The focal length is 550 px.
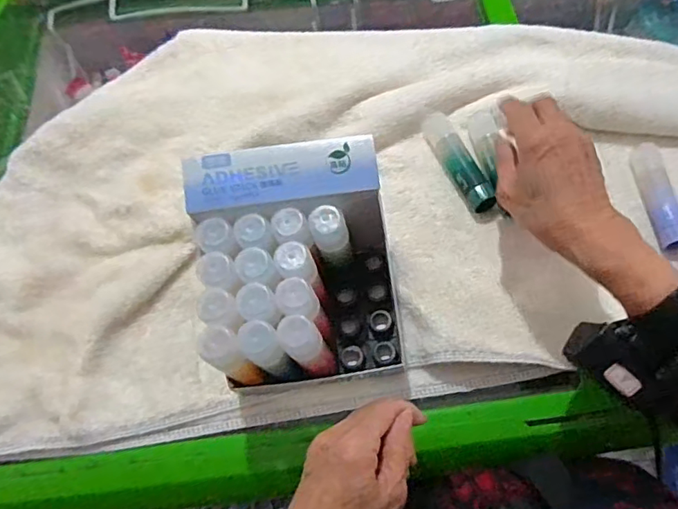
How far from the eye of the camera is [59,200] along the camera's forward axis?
47.9cm

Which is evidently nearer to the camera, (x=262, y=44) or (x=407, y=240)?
(x=407, y=240)

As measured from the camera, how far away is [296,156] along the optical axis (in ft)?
1.205

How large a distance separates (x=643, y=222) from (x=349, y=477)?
338 millimetres

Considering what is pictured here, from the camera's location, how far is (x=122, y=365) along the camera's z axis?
435mm

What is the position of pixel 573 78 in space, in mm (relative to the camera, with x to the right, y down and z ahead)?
(216, -161, 485)

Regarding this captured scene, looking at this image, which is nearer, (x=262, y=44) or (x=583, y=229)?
(x=583, y=229)

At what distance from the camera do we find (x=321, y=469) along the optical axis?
1.022 ft

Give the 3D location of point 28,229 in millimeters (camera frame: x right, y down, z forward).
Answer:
(-239, -18, 469)

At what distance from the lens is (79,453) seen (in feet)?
1.381

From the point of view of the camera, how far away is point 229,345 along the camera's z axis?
34.0 centimetres

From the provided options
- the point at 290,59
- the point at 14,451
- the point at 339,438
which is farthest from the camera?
the point at 290,59

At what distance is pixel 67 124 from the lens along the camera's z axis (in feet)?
1.628

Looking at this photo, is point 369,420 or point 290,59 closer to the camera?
point 369,420

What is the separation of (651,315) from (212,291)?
27.6 centimetres

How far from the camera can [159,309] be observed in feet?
1.469

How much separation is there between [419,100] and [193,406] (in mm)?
311

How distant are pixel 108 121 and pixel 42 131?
5.0 centimetres

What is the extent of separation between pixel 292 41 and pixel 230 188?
0.276 meters

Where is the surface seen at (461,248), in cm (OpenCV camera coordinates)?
(10.3, -0.5, 44.8)

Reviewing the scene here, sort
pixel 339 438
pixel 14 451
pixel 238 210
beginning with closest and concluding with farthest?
pixel 339 438 < pixel 238 210 < pixel 14 451

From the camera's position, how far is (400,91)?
487mm
